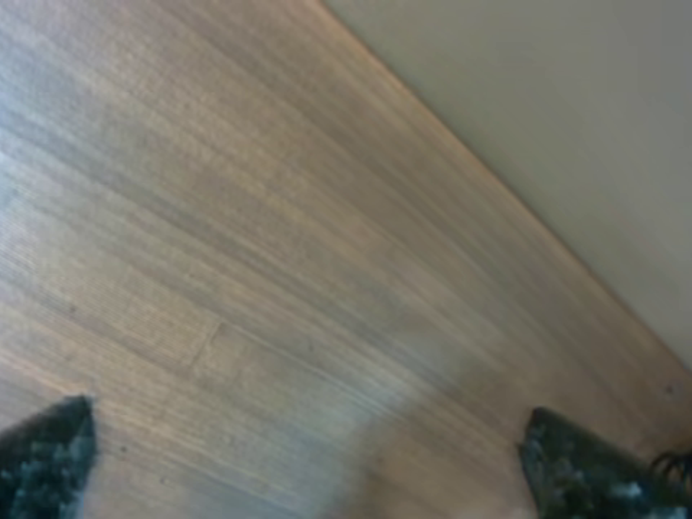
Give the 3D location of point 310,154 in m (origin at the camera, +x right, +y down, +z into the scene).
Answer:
(-0.032, -0.091, 0.406)

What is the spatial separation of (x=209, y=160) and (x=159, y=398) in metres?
0.184

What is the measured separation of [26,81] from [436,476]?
0.475m

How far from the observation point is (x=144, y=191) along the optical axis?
0.334 meters

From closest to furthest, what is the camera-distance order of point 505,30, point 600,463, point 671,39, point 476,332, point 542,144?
point 600,463, point 671,39, point 505,30, point 542,144, point 476,332

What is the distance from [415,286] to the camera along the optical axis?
0.456 meters

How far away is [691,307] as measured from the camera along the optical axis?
57.4 centimetres

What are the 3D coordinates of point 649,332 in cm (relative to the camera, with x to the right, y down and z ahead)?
(40.9, 9.9, 65.6)

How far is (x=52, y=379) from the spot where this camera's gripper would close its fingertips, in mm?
281

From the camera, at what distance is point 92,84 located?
0.320 m

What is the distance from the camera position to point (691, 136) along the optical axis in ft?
1.246

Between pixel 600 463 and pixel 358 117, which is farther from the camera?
pixel 358 117

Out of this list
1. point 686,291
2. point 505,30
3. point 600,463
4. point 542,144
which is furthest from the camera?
point 686,291

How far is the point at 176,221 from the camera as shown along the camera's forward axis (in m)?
0.345

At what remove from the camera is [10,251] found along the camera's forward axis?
289 millimetres

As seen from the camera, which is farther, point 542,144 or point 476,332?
point 476,332

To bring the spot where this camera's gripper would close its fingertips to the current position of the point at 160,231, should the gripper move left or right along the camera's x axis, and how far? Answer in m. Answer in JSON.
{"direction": "left", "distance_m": 0.131}

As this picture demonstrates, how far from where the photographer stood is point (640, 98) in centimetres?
37.0

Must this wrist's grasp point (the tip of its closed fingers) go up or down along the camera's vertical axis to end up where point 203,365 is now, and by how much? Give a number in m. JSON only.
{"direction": "down", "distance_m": 0.047}

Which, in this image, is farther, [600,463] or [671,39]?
[671,39]

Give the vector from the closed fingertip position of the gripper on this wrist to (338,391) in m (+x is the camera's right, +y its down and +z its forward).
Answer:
(0.000, 0.081, 0.312)

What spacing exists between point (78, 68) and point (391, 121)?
0.881ft

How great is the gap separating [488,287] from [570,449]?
0.439 m

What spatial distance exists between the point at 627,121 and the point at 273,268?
1.026 feet

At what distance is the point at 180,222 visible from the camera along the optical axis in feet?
1.137

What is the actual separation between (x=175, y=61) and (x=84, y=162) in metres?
0.105

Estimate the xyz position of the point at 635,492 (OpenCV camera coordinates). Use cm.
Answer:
(3.9, 3.2, 6.6)
